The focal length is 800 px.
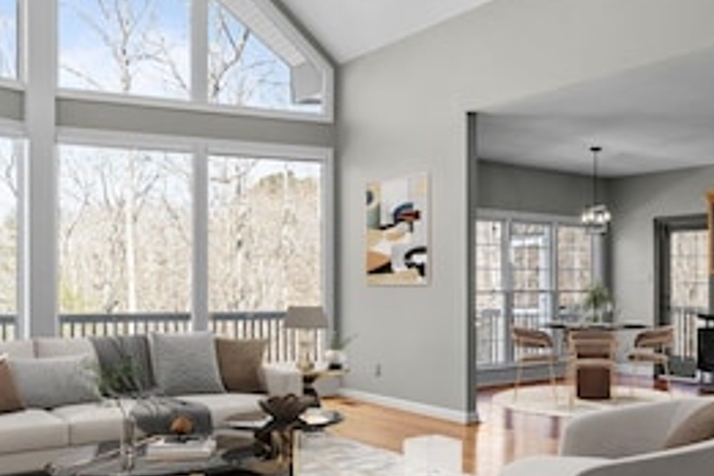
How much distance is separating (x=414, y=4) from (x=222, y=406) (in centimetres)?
378

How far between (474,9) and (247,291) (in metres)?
3.55

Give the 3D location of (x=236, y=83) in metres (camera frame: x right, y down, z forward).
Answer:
(-1.12, -1.50, 8.18)

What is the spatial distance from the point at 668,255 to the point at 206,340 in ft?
22.6

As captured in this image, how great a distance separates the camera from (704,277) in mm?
9882

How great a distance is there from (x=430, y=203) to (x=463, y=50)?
1.33 m

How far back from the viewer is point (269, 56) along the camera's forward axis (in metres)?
8.37

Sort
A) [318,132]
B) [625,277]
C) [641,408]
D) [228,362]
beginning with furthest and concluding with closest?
1. [625,277]
2. [318,132]
3. [228,362]
4. [641,408]

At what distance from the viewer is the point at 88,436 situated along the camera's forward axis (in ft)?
16.4

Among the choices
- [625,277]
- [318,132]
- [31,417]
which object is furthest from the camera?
[625,277]

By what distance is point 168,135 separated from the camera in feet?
25.7

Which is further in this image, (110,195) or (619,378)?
(619,378)

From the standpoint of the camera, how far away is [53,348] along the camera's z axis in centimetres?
568

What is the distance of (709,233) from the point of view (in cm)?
905

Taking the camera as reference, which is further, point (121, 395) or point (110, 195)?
point (110, 195)

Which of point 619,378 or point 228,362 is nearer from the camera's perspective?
point 228,362

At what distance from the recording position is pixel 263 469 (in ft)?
11.8

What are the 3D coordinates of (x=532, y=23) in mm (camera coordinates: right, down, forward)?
(1345, -1611, 5988)

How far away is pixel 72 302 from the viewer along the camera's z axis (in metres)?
7.45

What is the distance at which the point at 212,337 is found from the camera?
5997 mm

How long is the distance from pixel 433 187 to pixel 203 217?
235cm

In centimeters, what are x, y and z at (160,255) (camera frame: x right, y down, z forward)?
(-179, 19, 787)

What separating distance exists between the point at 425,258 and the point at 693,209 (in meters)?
4.66
